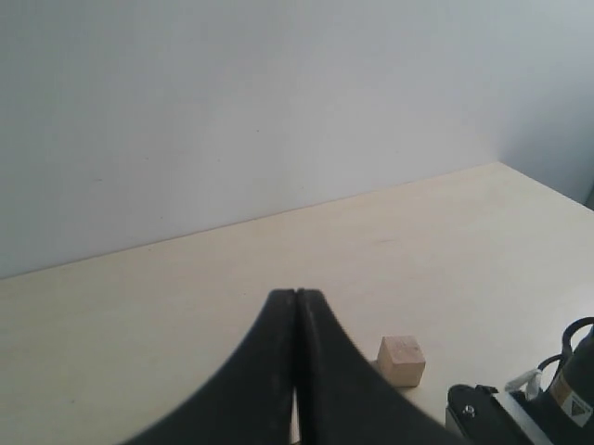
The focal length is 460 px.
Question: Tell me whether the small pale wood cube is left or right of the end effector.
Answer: right

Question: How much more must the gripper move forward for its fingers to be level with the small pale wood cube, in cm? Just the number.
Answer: 30.5

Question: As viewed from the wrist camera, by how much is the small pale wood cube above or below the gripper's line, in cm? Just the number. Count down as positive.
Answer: +26.4

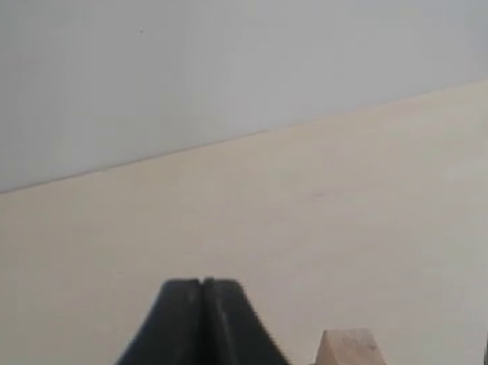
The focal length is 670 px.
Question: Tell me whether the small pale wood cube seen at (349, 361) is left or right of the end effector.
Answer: right

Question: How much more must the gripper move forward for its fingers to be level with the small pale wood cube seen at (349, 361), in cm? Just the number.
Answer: 31.5

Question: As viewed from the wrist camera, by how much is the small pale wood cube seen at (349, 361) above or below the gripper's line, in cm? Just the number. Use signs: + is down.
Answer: +25.2

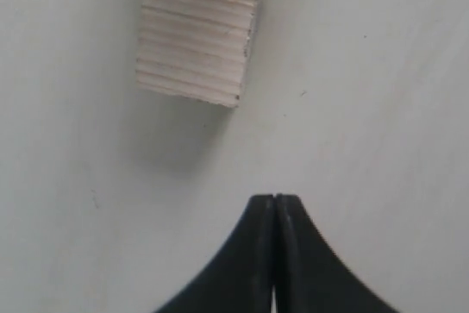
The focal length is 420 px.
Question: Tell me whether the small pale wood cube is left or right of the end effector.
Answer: left

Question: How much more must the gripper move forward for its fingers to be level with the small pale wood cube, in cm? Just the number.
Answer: 9.1

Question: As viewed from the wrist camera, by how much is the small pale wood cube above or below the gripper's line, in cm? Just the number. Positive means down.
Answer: -3.9

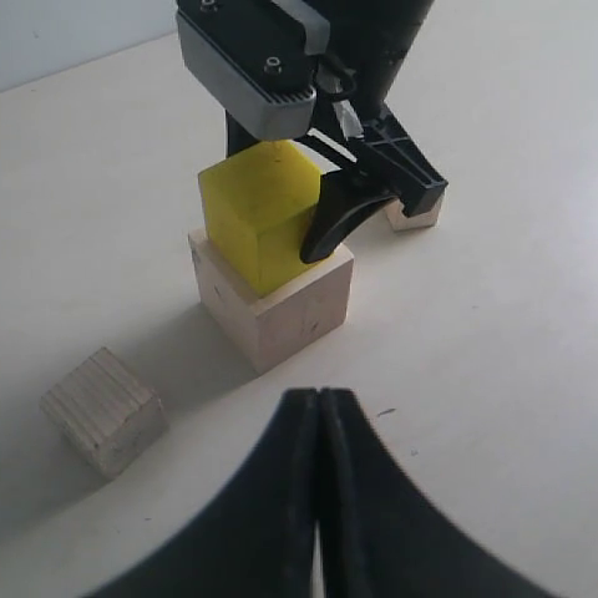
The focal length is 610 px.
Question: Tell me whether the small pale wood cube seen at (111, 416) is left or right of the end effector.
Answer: left

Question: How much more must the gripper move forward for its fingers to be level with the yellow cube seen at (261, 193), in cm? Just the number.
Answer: 23.6

